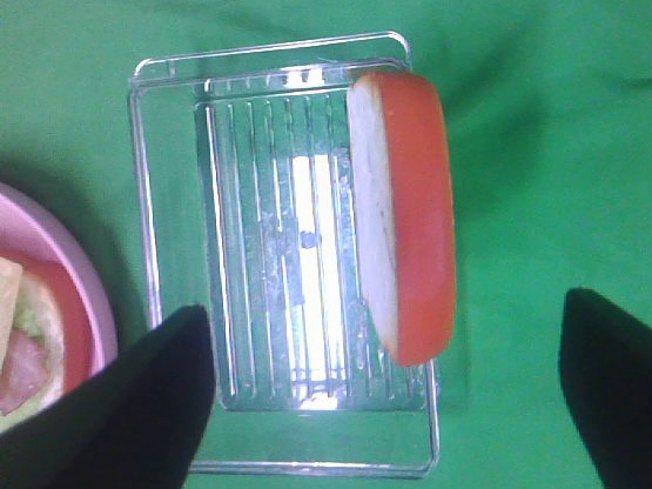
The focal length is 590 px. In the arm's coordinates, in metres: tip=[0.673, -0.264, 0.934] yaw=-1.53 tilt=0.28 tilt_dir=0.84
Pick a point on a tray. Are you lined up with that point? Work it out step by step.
Tray: pixel (241, 138)
Where the gripper would land: (414, 250)
Offset right in the picture ≈ -0.112 m
Offset up in the picture ≈ 0.022 m
Picture right, in the arm's axes = (cos(yaw), sin(yaw)) = (cos(-1.53), sin(-1.53)) = (0.041, -0.999)
Picture up, in the arm's axes = (-sin(yaw), cos(yaw)) = (0.999, 0.041)
Move = offset right × picture right + offset up × picture up = -0.112 × (0.041, -0.999) + 0.022 × (0.999, 0.041) = (0.017, 0.113) m
Goal = tip + move = (0.673, -0.264) + (0.017, 0.113) = (0.690, -0.151) m
Distance to move = √(0.017² + 0.113²) = 0.114 m
Lined up (within 0.02 m)? 0.114 ≥ 0.02, so no
